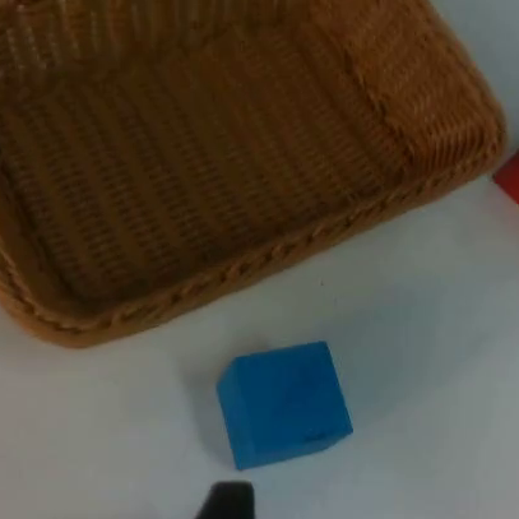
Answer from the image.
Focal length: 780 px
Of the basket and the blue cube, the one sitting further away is the basket.
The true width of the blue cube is 0.06 m.
